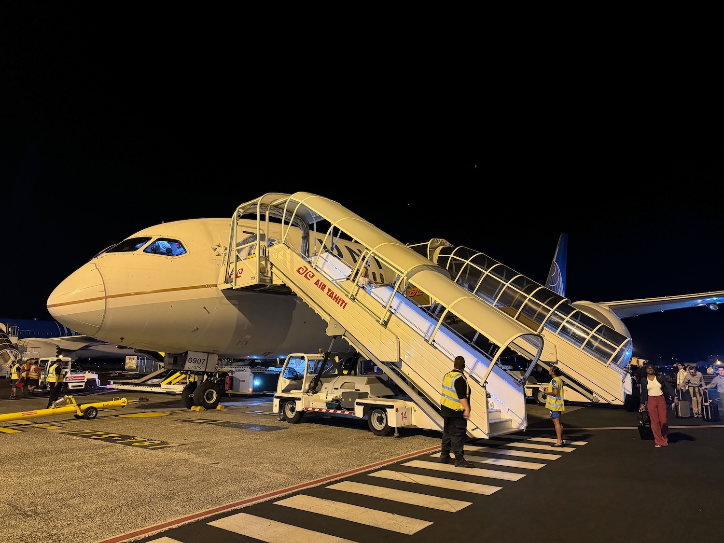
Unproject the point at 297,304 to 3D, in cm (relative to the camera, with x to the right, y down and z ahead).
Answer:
(-180, 91, 1356)

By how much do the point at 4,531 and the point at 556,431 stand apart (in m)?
8.46

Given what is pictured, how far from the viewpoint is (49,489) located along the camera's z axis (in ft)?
19.6

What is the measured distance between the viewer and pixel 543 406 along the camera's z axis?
16.6 meters

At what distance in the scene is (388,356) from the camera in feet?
29.9

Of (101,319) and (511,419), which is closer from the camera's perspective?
(511,419)

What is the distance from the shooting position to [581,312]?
1416cm

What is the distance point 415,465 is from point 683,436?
6411 millimetres

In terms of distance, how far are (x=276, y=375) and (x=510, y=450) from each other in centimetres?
1421

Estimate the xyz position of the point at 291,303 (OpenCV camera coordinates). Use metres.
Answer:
(-1.94, 0.87, 13.42)

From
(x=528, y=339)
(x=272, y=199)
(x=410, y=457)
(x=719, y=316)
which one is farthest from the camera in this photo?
(x=719, y=316)

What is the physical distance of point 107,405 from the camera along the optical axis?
1320cm

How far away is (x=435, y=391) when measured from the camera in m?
8.60

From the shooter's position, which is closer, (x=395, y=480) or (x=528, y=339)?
(x=395, y=480)

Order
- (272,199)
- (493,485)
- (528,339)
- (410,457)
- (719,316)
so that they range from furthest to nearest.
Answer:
1. (719,316)
2. (272,199)
3. (528,339)
4. (410,457)
5. (493,485)

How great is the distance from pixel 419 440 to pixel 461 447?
250cm

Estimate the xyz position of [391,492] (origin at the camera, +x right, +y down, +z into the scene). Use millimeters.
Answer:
(348, 2627, 5828)

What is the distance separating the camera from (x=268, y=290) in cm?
1271

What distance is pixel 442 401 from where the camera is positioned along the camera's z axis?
7441mm

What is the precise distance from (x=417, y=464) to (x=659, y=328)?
73003 mm

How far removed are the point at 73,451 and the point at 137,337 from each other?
3.58 metres

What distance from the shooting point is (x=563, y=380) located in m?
14.5

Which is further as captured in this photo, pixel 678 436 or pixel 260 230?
pixel 260 230
